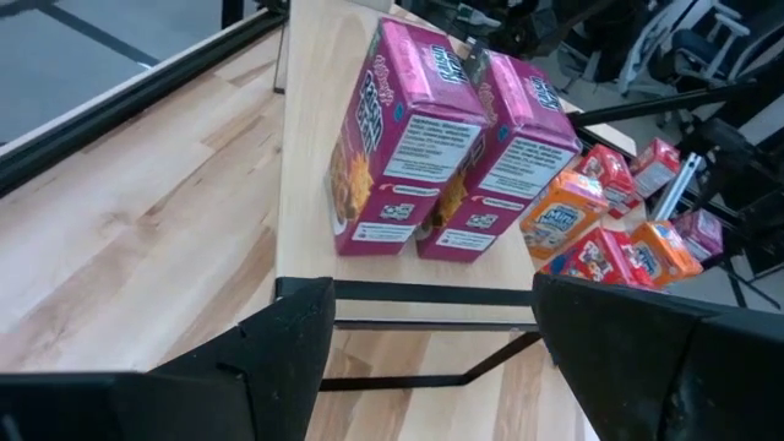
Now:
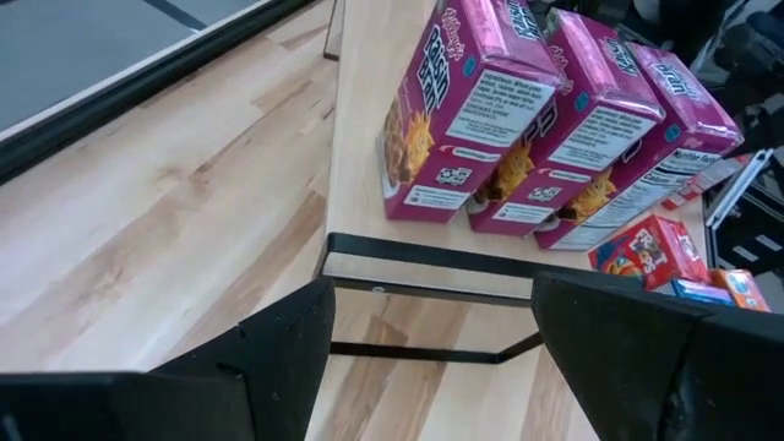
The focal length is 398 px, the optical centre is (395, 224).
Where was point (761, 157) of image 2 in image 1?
[691, 164]
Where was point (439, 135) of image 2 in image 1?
[377, 175]
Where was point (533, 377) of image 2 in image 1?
[498, 397]
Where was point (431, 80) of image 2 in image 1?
[368, 122]
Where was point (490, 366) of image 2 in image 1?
[455, 389]
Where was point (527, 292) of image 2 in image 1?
[482, 317]
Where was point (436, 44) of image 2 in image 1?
[370, 89]
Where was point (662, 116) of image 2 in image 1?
[579, 148]
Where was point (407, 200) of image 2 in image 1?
[355, 236]
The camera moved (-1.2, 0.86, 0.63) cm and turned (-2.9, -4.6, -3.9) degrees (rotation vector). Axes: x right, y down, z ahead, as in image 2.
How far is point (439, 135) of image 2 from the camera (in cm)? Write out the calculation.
Match in image 1: (377, 175)
Lens distortion: small
Corrected for the turn = (377, 175) rotated by (2.9, 4.6, 3.9) degrees = (413, 154)
Shift in x = 413 − 439 = -26 px
Pixels from centre = 413 − 395 = 18 px
Depth = (focal length × move right − pixels from centre × move ahead) / shift = (398 × (-1.2) − 18 × 0.63) / (-26) = (-477.6 − 11.34) / (-26) = -488.94 / (-26) = 18.8 cm
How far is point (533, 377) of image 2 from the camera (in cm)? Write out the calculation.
Match in image 1: (498, 397)
Lens distortion: small
Corrected for the turn = (498, 397) rotated by (2.9, 4.6, 3.9) degrees = (519, 385)
Shift in x = 519 − 533 = -14 px
Pixels from centre = 519 − 395 = 124 px
Depth = (focal length × move right − pixels from centre × move ahead) / shift = (398 × (-1.2) − 124 × 0.63) / (-14) = (-477.6 − 78.12) / (-14) = -555.72 / (-14) = 39.7 cm
